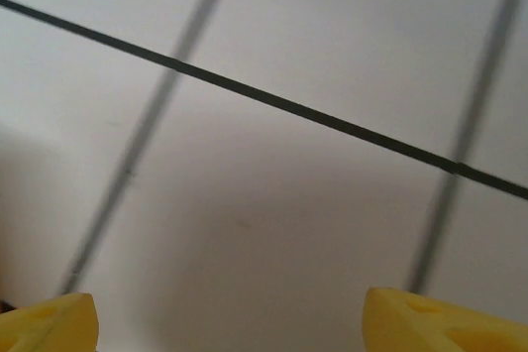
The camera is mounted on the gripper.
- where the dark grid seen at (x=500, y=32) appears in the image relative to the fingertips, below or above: above
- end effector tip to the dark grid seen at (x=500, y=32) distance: 13 cm
